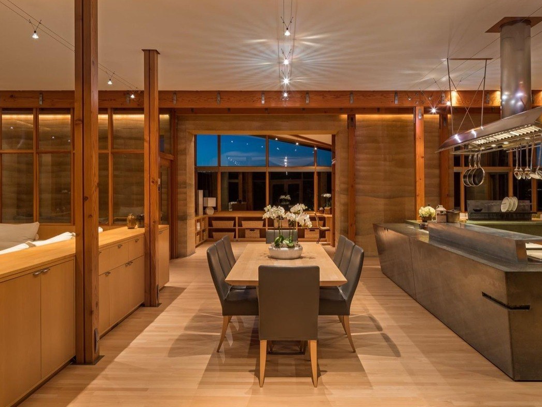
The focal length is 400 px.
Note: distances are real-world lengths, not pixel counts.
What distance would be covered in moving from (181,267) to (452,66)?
5.55 meters

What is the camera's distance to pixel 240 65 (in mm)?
5627

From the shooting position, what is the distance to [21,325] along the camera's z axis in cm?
254

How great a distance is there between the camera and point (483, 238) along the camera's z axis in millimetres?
3605

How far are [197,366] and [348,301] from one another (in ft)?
4.44

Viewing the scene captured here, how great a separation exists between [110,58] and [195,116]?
10.3 feet

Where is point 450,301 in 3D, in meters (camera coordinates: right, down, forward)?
(1.79, 0.98, 3.93)

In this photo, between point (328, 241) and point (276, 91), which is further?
point (328, 241)

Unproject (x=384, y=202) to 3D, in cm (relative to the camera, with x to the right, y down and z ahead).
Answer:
(242, -3, 841)

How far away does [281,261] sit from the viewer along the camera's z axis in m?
3.73

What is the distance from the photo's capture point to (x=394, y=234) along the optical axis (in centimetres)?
578

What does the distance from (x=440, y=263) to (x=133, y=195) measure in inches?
224

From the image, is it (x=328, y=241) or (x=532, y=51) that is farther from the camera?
(x=328, y=241)

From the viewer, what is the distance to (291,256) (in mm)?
3827

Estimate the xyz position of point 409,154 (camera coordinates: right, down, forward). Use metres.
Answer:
(2.94, -1.03, 8.36)

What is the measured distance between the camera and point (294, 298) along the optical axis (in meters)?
2.81

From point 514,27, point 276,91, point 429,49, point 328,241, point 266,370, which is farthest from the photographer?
point 328,241

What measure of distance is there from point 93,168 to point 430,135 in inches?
278

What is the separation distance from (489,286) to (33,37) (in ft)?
15.6

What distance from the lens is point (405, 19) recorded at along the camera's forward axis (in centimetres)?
410

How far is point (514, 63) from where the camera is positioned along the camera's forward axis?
409 centimetres

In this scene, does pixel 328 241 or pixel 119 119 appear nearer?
pixel 119 119

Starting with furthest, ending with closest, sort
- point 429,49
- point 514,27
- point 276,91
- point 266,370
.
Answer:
point 276,91 > point 429,49 > point 514,27 > point 266,370
